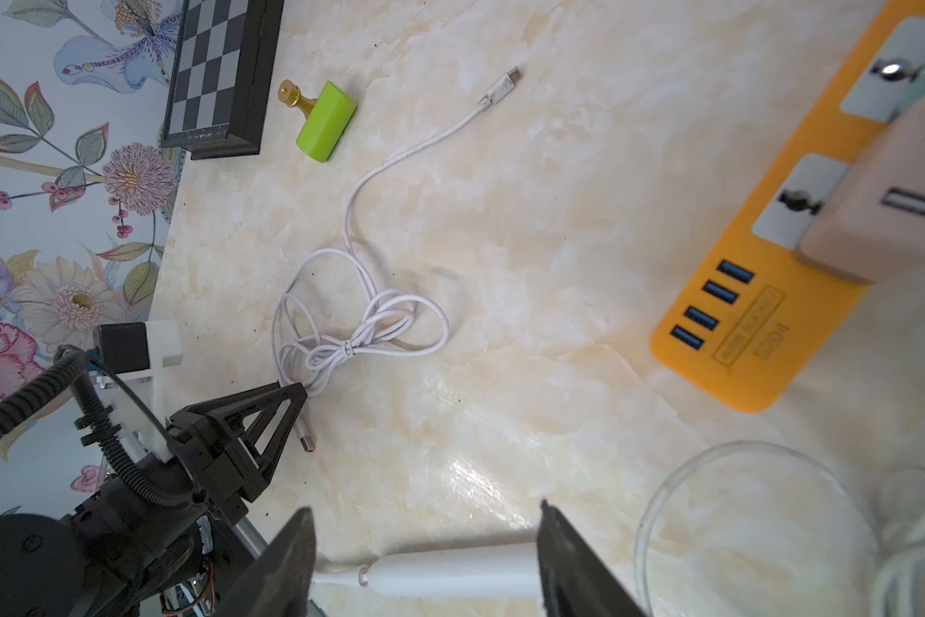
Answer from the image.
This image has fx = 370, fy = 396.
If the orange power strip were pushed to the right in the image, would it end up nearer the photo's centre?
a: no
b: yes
a

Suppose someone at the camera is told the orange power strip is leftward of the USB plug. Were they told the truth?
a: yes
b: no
b

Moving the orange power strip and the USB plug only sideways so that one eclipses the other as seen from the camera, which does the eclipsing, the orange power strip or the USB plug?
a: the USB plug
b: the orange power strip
b

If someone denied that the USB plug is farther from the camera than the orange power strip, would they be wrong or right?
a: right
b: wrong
b

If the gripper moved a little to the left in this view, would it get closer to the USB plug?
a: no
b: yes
b

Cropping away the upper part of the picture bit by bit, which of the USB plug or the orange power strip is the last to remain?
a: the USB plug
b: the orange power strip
a

